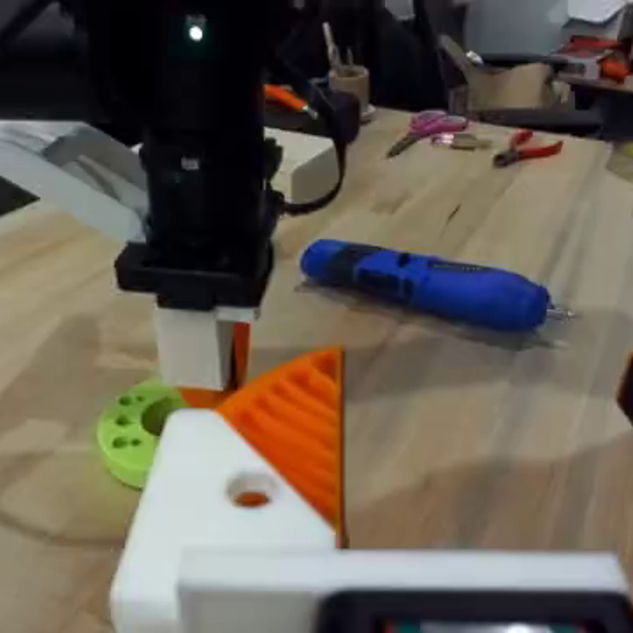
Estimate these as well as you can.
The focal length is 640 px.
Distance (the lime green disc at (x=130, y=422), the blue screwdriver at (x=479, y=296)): 26.5 cm.
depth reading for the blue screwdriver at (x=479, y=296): 48.4 cm.
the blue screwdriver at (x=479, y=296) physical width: 4.3 cm.
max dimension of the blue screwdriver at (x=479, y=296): 22.9 cm.
